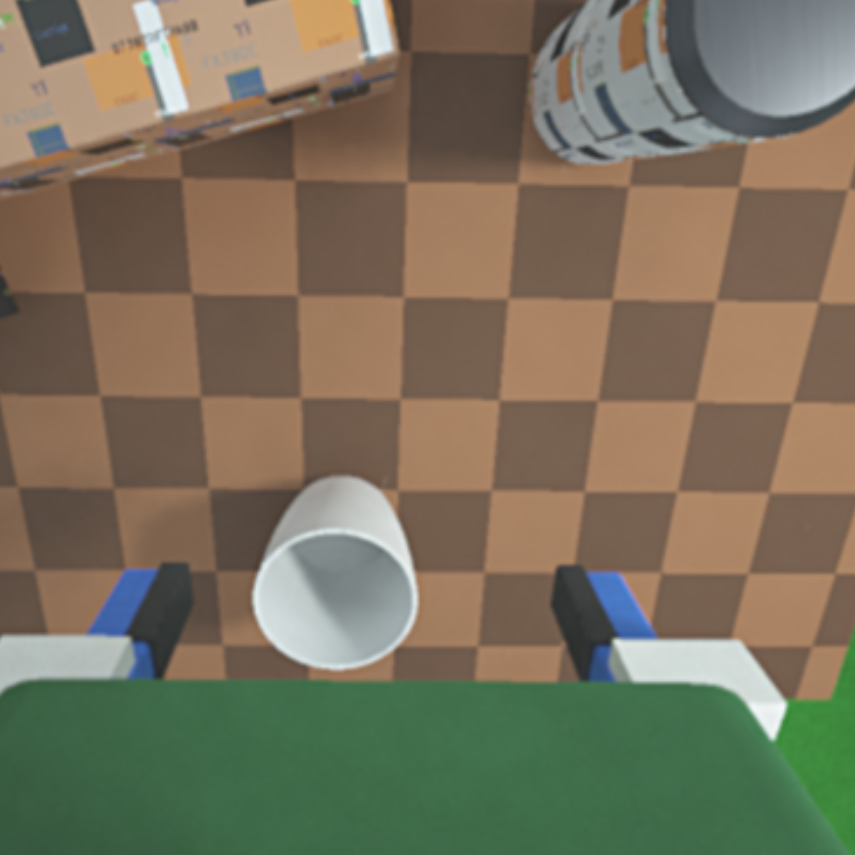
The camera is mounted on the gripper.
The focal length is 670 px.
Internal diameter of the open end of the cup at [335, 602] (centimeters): 6.2 cm
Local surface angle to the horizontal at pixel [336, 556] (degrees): 0 deg
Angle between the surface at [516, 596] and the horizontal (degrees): 0 deg
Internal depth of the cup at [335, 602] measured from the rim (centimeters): 6.5 cm
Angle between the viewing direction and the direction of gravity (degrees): 19 deg
